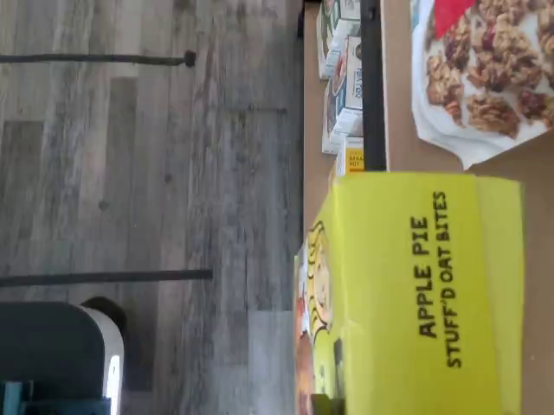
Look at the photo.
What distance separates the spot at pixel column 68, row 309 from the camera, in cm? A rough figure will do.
66
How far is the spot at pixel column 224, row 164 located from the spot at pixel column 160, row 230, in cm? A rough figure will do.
19
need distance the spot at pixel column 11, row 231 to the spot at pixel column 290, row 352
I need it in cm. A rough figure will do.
59
